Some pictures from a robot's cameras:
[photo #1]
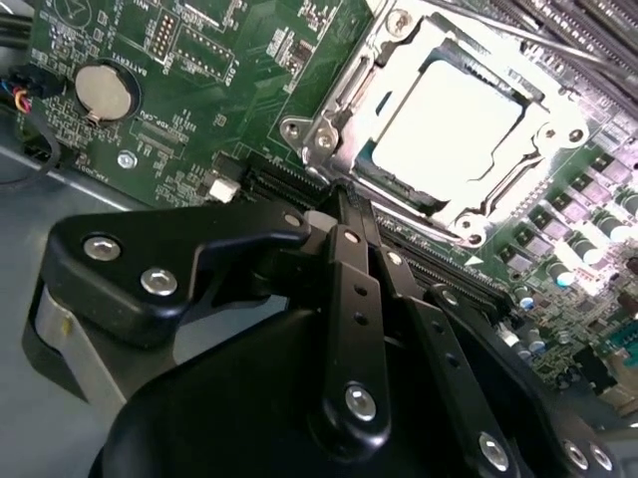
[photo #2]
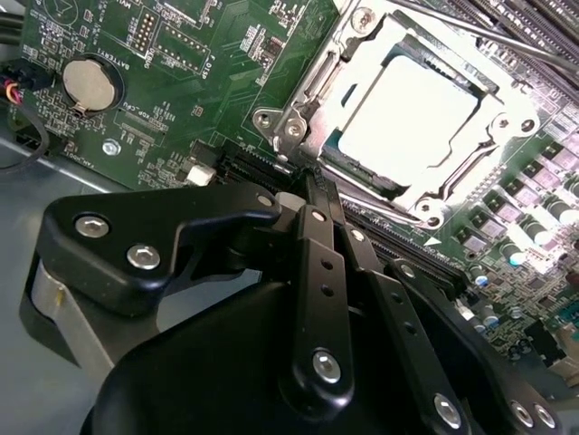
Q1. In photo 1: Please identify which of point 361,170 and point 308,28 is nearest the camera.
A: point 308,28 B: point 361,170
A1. A

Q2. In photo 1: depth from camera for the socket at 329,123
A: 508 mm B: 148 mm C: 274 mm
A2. B

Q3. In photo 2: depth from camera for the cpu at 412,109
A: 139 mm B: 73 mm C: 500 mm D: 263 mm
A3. A

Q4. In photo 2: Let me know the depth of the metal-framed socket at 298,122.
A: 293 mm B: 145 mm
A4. B

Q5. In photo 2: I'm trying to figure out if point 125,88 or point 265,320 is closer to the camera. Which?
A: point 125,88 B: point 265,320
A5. B

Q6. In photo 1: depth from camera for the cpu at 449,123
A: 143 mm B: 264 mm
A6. A

